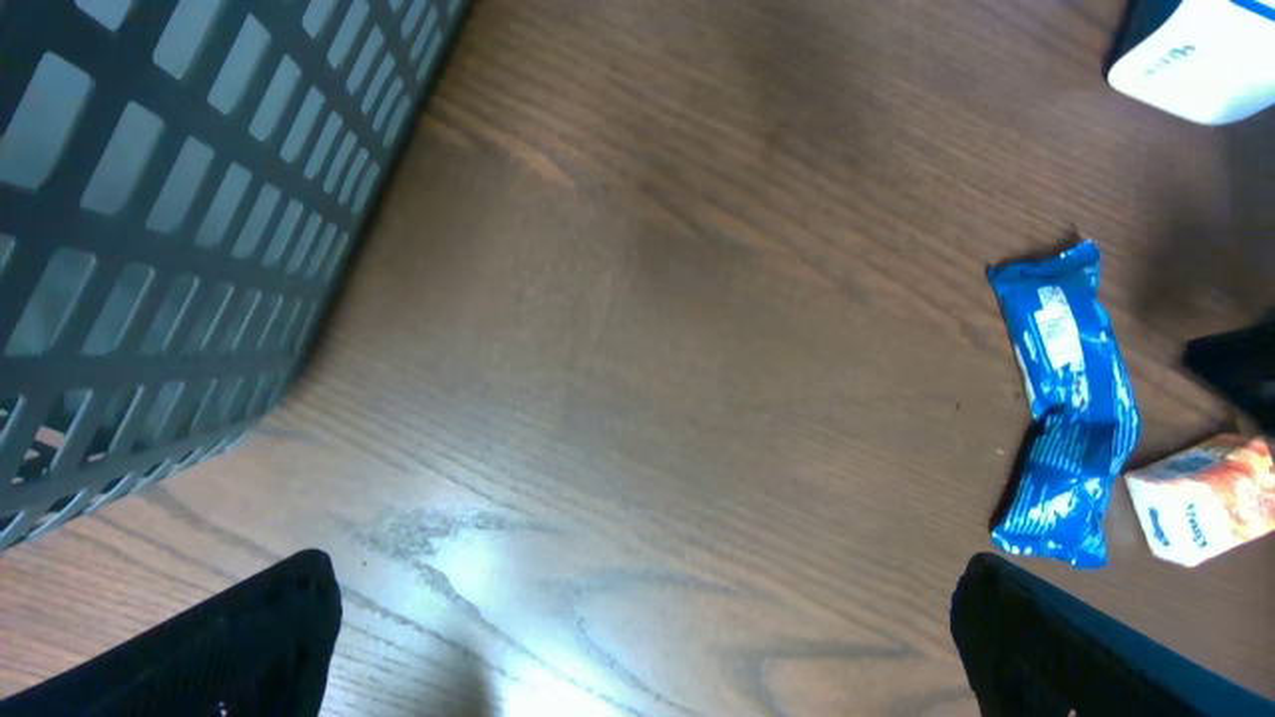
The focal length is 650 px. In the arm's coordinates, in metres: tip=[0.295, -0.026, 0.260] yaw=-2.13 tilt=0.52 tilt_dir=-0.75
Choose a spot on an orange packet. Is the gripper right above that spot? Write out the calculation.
Orange packet: pixel (1206, 496)
Where the gripper would land: (586, 443)
Gap right in the image ≈ 0.352 m
Gap up in the image ≈ -0.027 m
Image right, in the arm's axes = (cos(yaw), sin(yaw)) = (cos(-2.13), sin(-2.13)) = (-0.531, -0.848)
Image up, in the arm's axes = (-sin(yaw), cos(yaw)) = (0.848, -0.531)
Move = gap right × image right + gap up × image up = 0.352 × (-0.531, -0.848) + (-0.027) × (0.848, -0.531) = (-0.210, -0.284) m
New position = tip + move = (0.295, -0.026) + (-0.210, -0.284) = (0.085, -0.310) m
Length of the move = √((-0.210)² + (-0.284)²) = 0.353 m
Lined up (within 0.02 m)? 0.353 ≥ 0.02, so no
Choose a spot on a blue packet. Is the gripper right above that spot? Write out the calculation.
Blue packet: pixel (1064, 407)
Where the gripper would land: (586, 443)
Gap right in the image ≈ 0.281 m
Gap up in the image ≈ 0.022 m
Image right, in the arm's axes = (cos(yaw), sin(yaw)) = (cos(-2.13), sin(-2.13)) = (-0.531, -0.848)
Image up, in the arm's axes = (-sin(yaw), cos(yaw)) = (0.848, -0.531)
Move = gap right × image right + gap up × image up = 0.281 × (-0.531, -0.848) + 0.022 × (0.848, -0.531) = (-0.131, -0.250) m
New position = tip + move = (0.295, -0.026) + (-0.131, -0.250) = (0.164, -0.276) m
Length of the move = √((-0.131)² + (-0.250)²) = 0.282 m
Lined up (within 0.02 m)? 0.282 ≥ 0.02, so no
